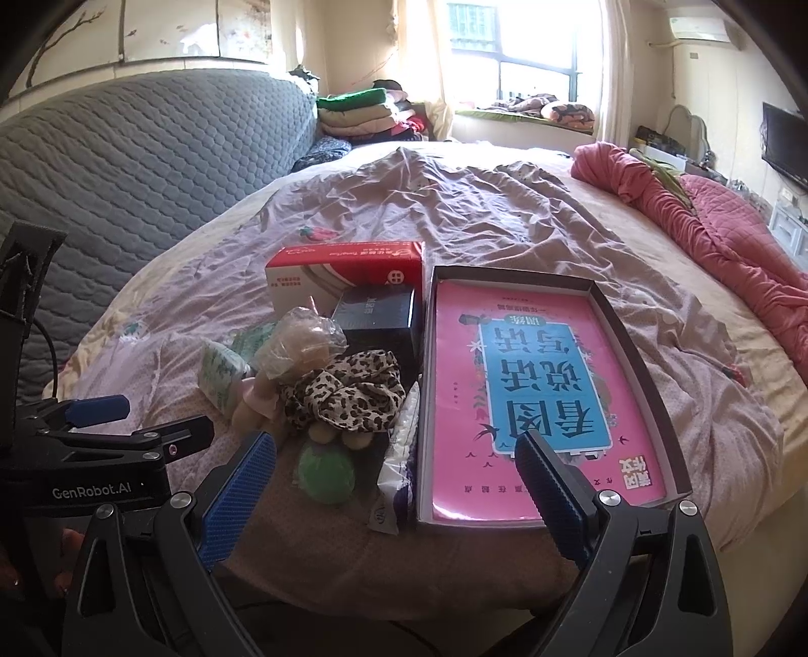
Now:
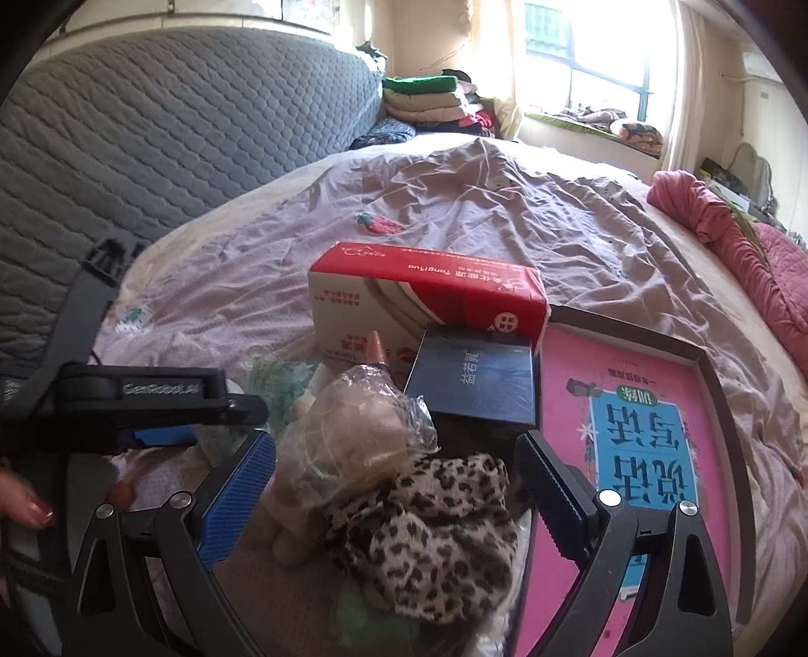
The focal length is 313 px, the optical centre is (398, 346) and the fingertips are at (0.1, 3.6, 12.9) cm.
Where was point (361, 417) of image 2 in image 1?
[298, 327]
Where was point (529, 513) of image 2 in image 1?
[417, 386]
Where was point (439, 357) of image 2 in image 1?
[351, 303]
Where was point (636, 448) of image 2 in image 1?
[522, 353]
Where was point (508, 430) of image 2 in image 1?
[395, 335]
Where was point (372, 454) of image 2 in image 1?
[306, 346]
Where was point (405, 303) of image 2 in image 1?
[329, 277]
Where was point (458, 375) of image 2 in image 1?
[362, 310]
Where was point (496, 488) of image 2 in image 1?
[384, 363]
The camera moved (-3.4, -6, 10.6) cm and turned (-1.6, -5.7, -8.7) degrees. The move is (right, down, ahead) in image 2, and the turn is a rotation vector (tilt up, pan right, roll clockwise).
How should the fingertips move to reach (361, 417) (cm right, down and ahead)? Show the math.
Match in image 1: (298, 327)
Lens distortion: small
Without the rotation = (298, 327) rotated by (1.6, 5.7, 8.7) degrees = (336, 307)
Disparity in y = 307 - 417 = -110 px
Pixels from centre = 307 - 346 = -39 px
Depth = (focal length * move down - pixels from centre * move ahead) / disparity = (313 * (-6) - (-39) * 10.6) / (-110) = (-1878 - (-413.4)) / (-110) = -1464.6 / (-110) = 13.3 cm
Right of the camera = (x - centre x) * depth / focal length = (361 - 398) * 13.3 / 313 = -1.6 cm
Down from the camera = (y - centre y) * depth / focal length = (417 - 346) * 13.3 / 313 = 3.0 cm
Offset = (right, down, depth) - fingertips = (-1.6, 3.0, 13.3) - (0.1, 3.6, 12.9) = (-1.7, -0.6, 0.4) cm
Would closing now pinch that exact spot? maybe
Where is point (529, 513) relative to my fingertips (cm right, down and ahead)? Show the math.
Match in image 1: (417, 386)
Lens distortion: too large to triangulate
Depth by eye: about 13.4 cm
Right of the camera: about 6.8 cm
Down from the camera: about 8.6 cm
Offset = (right, down, depth) - fingertips = (6.8, 8.6, 13.4) - (0.1, 3.6, 12.9) = (6.7, 5.0, 0.5) cm
Would closing now pinch that exact spot? no
